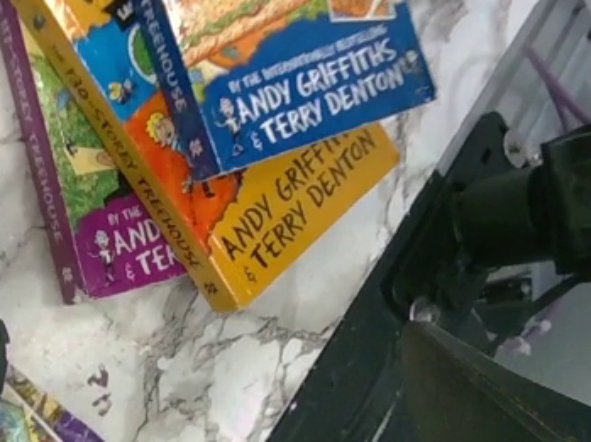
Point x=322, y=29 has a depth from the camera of 30.0 cm.
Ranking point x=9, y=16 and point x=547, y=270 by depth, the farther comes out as point x=547, y=270.
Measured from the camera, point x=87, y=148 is 27.0 cm away.
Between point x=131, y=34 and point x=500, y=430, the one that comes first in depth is point x=500, y=430.
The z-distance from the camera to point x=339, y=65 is 30.4 cm.
